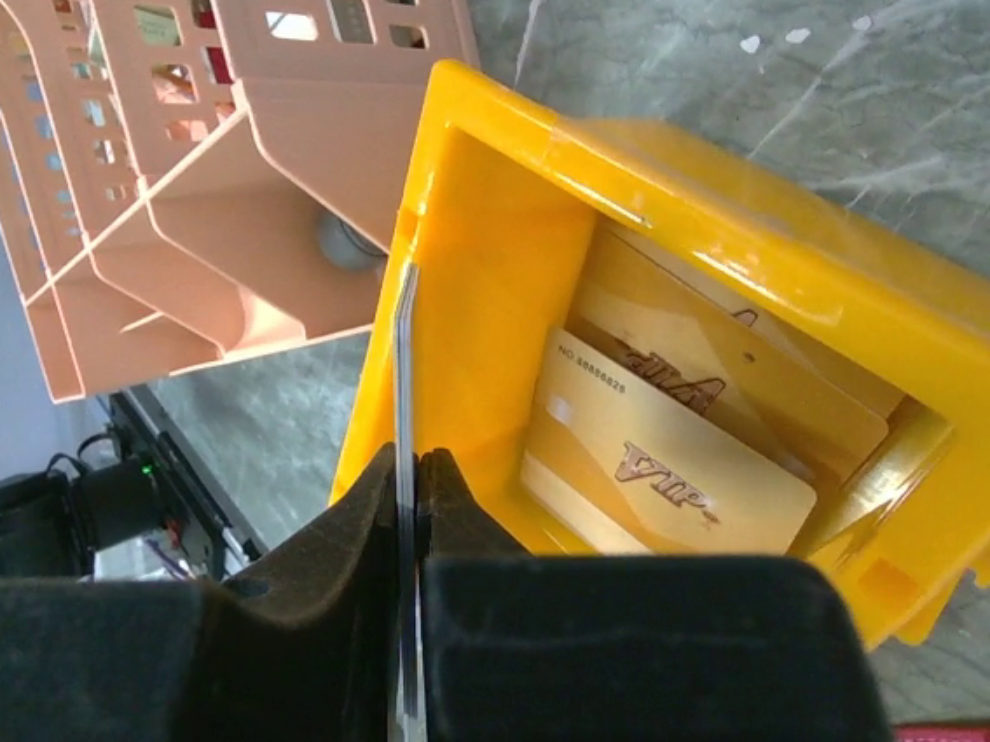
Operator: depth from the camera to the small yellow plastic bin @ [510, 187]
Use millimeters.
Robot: 158 mm.
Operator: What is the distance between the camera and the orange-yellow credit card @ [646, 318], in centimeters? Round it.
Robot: 19 cm.
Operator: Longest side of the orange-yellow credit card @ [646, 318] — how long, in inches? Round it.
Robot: 3 in.
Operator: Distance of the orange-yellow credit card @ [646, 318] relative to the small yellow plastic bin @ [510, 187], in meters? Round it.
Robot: 0.06 m.
